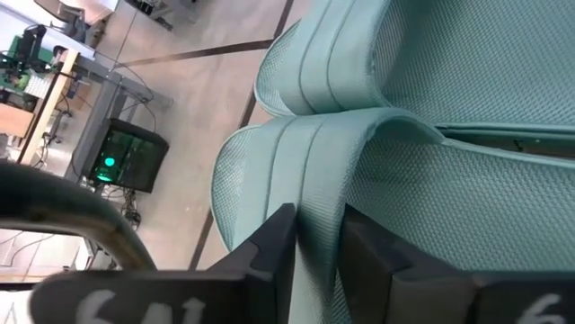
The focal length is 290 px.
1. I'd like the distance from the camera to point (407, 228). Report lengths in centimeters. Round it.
12
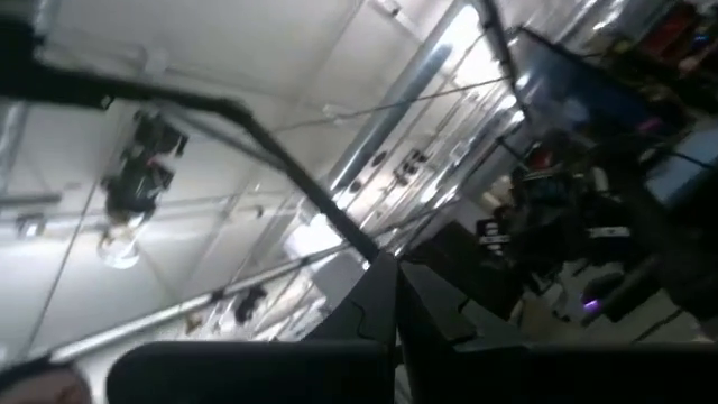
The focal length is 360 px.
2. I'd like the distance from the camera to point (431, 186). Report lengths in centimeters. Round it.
427
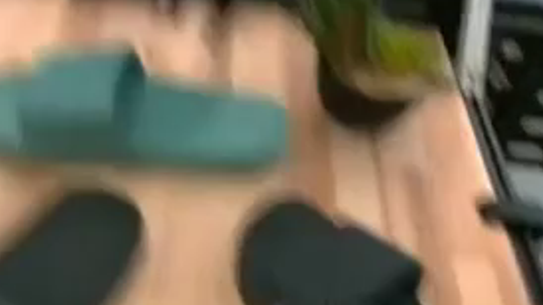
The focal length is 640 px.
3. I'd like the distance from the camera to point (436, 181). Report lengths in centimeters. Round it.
57
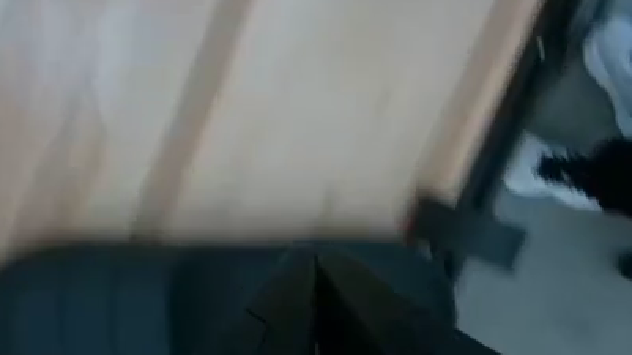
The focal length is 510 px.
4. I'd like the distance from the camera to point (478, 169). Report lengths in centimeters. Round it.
26
